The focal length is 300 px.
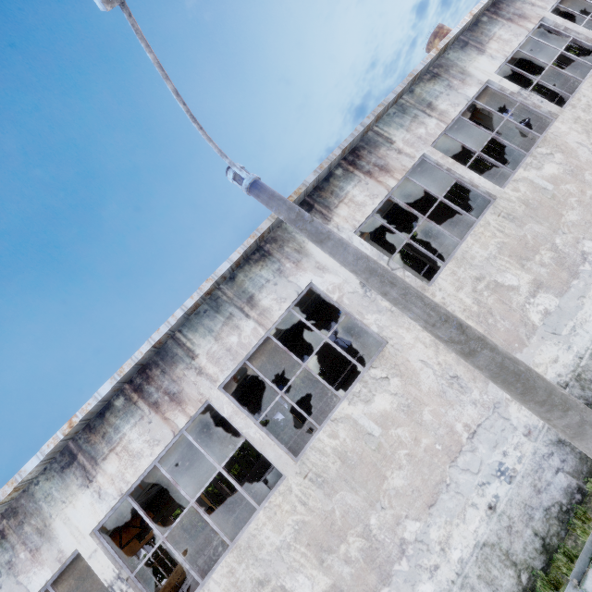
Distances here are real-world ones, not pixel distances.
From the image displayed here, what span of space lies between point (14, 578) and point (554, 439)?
41.2ft

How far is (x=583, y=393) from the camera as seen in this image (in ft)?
24.0

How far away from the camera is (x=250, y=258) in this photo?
854 cm

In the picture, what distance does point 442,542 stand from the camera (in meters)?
6.47

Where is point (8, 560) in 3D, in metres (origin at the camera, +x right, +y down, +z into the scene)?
(-6.34, 5.83, 6.53)

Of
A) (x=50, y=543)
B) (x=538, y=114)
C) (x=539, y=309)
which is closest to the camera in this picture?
(x=50, y=543)

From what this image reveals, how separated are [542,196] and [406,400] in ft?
24.6

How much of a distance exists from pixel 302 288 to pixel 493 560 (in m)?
7.40

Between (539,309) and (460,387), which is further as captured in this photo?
(539,309)

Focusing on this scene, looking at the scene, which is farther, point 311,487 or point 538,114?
point 538,114

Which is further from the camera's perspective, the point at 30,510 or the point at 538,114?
the point at 538,114

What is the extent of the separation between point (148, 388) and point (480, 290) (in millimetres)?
9191

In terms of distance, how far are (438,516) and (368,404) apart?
2.73 meters

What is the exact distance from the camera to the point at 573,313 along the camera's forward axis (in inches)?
311

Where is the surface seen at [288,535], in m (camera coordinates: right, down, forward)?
(-0.17, 5.30, 6.57)

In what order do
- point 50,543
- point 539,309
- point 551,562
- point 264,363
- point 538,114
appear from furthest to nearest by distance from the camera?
1. point 264,363
2. point 538,114
3. point 539,309
4. point 50,543
5. point 551,562

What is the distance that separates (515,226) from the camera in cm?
868

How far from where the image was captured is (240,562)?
6.43 m

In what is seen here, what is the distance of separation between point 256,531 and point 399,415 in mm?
4163

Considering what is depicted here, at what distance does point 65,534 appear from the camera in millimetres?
6652

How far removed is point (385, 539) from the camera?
6.50 m

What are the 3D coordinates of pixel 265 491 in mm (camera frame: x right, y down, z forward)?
(-2312, 15047, 22766)

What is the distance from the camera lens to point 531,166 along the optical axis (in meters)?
9.28
